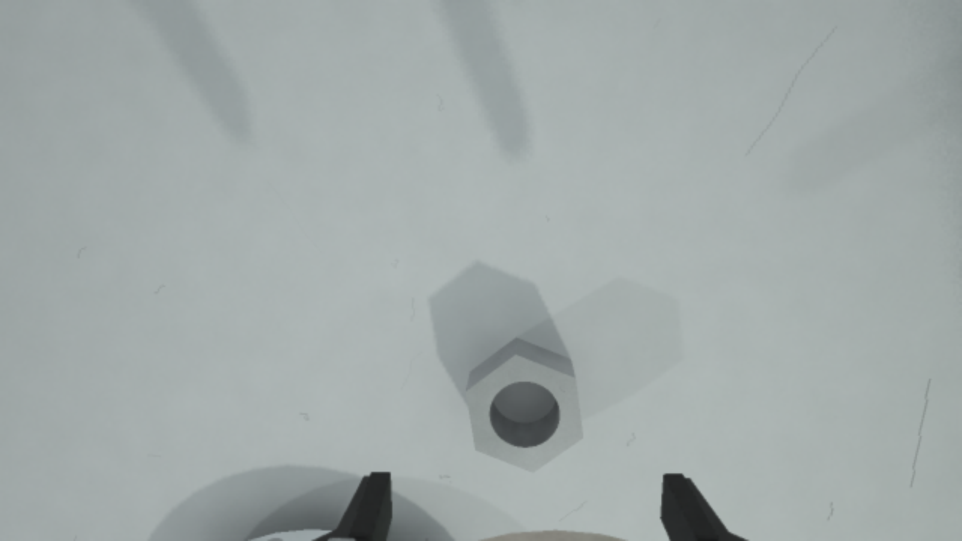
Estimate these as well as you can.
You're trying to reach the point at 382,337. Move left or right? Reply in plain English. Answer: Hmm, left.
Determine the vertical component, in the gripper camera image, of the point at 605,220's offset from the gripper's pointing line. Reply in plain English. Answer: I'd say 6.8 centimetres up.
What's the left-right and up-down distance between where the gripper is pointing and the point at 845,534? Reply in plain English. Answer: Move 12.7 centimetres right and 5.3 centimetres down to align with the point at 845,534.
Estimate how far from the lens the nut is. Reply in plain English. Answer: Depth: 23.2 centimetres.
